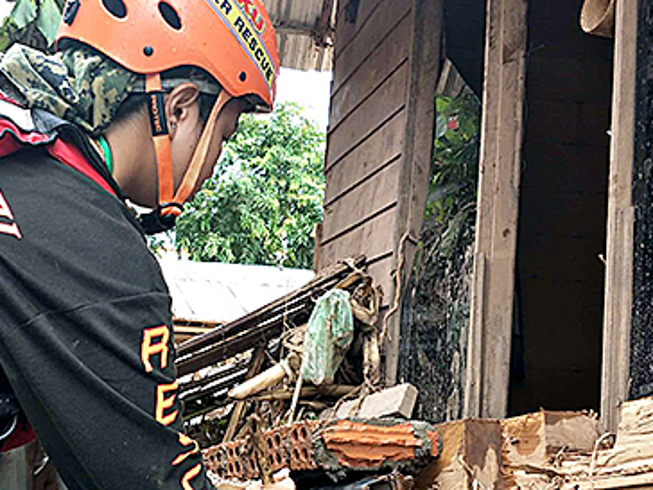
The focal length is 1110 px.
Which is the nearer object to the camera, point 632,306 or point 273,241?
point 632,306

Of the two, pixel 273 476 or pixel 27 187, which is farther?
pixel 273 476

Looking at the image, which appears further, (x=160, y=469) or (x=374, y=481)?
(x=374, y=481)

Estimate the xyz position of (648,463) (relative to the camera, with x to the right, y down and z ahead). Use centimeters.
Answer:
(63, 43, 222)

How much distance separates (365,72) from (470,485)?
4.73 m

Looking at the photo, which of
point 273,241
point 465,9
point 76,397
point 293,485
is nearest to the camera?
point 76,397

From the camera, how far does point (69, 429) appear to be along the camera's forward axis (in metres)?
1.87

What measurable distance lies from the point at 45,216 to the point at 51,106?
1.15 feet

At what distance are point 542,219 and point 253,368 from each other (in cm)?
206

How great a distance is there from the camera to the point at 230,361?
8379 mm

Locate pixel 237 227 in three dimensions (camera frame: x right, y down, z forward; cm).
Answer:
(-187, -38, 2338)

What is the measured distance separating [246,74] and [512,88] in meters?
2.18

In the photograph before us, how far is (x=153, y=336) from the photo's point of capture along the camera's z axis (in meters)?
1.98

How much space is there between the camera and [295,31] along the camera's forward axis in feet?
29.3

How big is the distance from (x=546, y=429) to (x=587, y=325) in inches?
162

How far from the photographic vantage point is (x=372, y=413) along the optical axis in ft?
12.7

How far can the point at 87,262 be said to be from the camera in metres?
1.92

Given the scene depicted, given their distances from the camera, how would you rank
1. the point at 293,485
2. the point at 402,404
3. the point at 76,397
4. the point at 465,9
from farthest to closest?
the point at 465,9
the point at 402,404
the point at 293,485
the point at 76,397

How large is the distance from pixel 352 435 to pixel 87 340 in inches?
33.5

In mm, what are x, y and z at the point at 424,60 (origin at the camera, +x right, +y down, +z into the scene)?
(499, -950, 5804)

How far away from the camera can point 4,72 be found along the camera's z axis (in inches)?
84.6

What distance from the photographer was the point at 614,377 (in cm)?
288

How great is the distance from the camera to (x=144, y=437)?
193 cm
